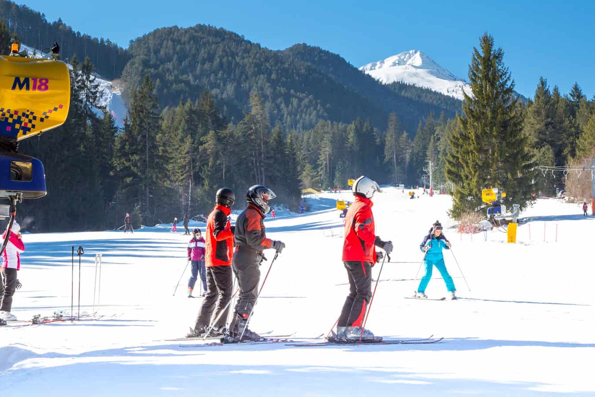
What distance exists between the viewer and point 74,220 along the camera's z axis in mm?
60064

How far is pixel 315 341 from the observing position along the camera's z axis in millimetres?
7626

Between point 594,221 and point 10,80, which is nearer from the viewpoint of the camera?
point 10,80

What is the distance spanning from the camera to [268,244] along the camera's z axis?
292 inches

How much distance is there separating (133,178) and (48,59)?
68612 mm

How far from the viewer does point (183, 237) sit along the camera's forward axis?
45.4m

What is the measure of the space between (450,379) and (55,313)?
320 inches

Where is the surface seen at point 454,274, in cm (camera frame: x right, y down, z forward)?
(471, 226, 1955)

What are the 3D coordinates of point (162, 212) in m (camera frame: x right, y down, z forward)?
(-15.77, 1.58, 75.94)

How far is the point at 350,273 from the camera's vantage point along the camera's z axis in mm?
7491

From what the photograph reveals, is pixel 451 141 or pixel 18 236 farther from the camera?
pixel 451 141

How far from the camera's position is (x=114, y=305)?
1385 centimetres

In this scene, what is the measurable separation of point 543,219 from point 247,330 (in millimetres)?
45545

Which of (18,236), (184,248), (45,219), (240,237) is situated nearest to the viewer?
(240,237)

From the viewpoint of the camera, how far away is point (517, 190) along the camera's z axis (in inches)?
1825

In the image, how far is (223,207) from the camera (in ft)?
26.4

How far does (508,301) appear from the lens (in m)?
12.9

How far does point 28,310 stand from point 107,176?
57696mm

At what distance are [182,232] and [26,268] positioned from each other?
100 ft

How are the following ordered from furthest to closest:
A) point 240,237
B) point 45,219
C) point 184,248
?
point 45,219 > point 184,248 > point 240,237

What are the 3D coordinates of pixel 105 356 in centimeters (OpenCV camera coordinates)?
(-194, 160, 660)

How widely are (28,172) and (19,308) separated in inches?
342

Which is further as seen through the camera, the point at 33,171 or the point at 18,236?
the point at 18,236
